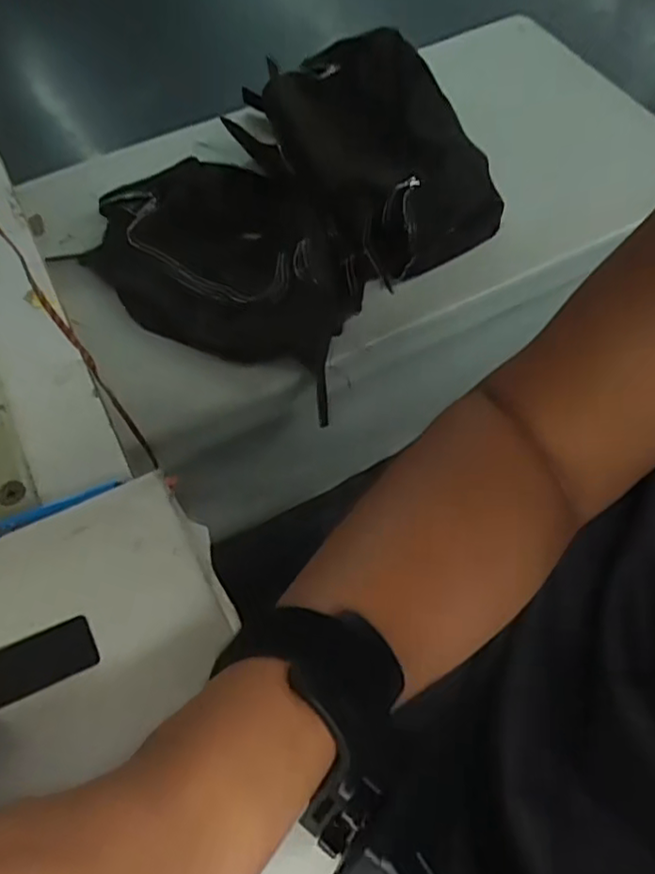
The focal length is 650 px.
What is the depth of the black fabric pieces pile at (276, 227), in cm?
70.3
